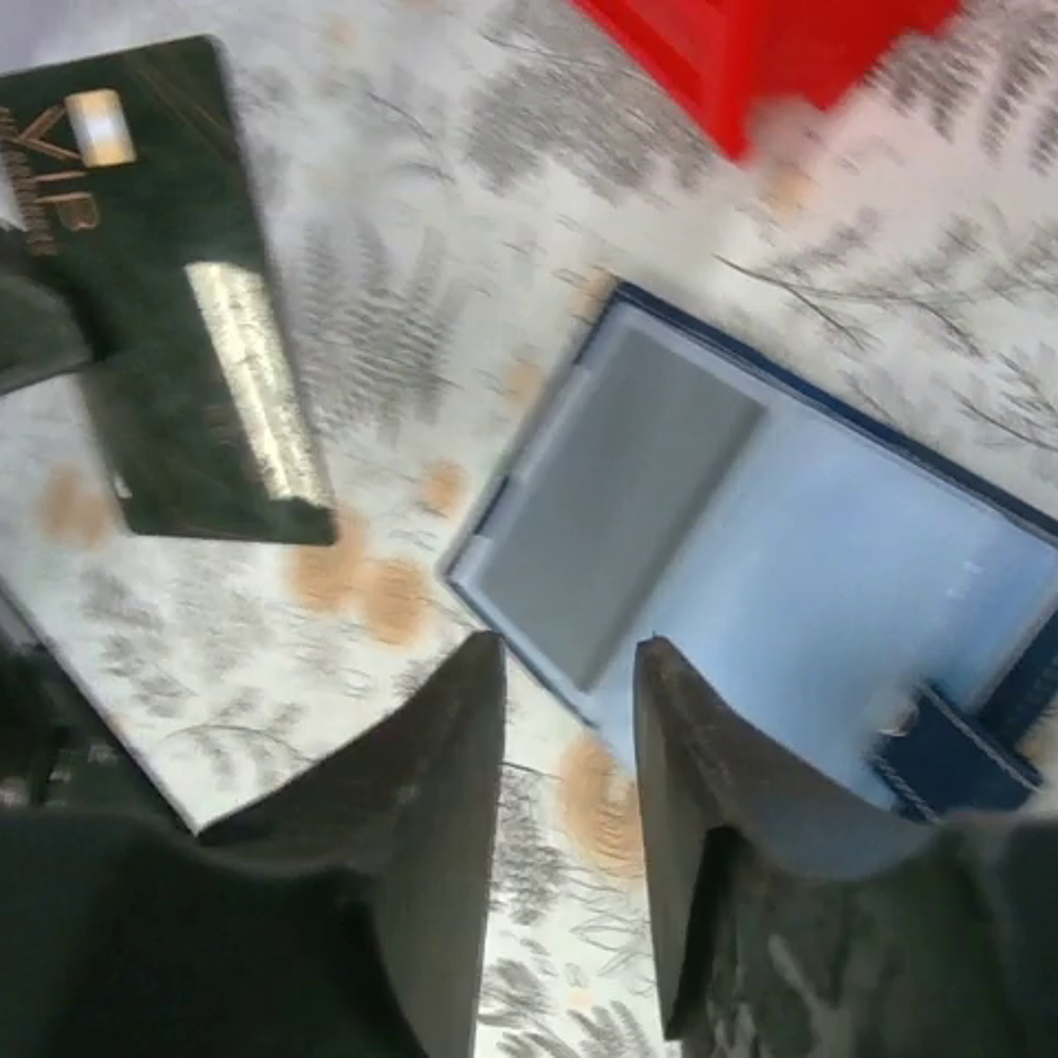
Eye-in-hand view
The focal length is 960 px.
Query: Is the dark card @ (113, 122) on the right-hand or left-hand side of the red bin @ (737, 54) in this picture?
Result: Left
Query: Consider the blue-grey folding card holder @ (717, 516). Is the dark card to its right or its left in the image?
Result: Left
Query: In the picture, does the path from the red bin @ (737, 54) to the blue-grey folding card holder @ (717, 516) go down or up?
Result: Down
